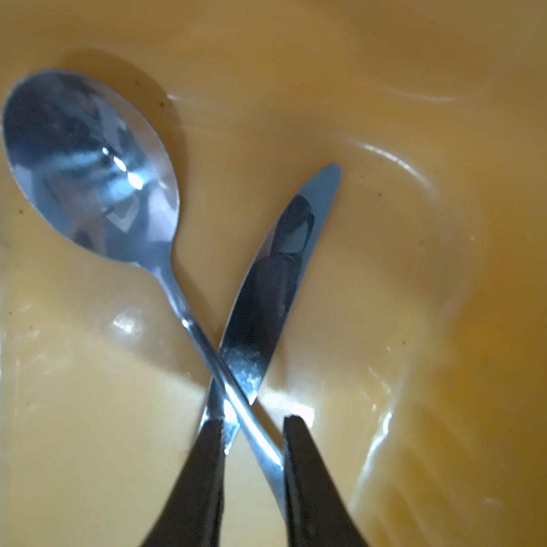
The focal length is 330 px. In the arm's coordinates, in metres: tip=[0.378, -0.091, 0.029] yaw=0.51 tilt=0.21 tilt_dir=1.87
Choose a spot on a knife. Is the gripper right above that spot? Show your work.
Knife: pixel (279, 269)
Spot straight below the gripper: (242, 409)
Error right in the image ≈ 0.011 m
Error up in the image ≈ 0.044 m
Image right, in the arm's axes = (cos(yaw), sin(yaw)) = (cos(0.51), sin(0.51)) = (0.873, 0.488)
Image up, in the arm's axes = (-sin(yaw), cos(yaw)) = (-0.488, 0.873)
Move = error right * image right + error up * image up = 0.011 * (0.873, 0.488) + 0.044 * (-0.488, 0.873) = (-0.012, 0.044) m
Goal = tip + move = (0.378, -0.091) + (-0.012, 0.044) = (0.366, -0.047) m
Distance to move = sqrt((-0.012)^2 + 0.044^2) = 0.046 m
Lined up (within 0.02 m)? 0.046 >= 0.02, so no
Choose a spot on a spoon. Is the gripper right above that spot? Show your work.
Spoon: pixel (89, 170)
Spot straight below the gripper: (242, 409)
Error right in the image ≈ -0.038 m
Error up in the image ≈ 0.071 m
Image right, in the arm's axes = (cos(yaw), sin(yaw)) = (cos(0.51), sin(0.51)) = (0.873, 0.488)
Image up, in the arm's axes = (-sin(yaw), cos(yaw)) = (-0.488, 0.873)
Move = error right * image right + error up * image up = -0.038 * (0.873, 0.488) + 0.071 * (-0.488, 0.873) = (-0.068, 0.043) m
Goal = tip + move = (0.378, -0.091) + (-0.068, 0.043) = (0.310, -0.048) m
Distance to move = sqrt((-0.068)^2 + 0.043^2) = 0.080 m
Lined up (within 0.02 m)? 0.080 >= 0.02, so no
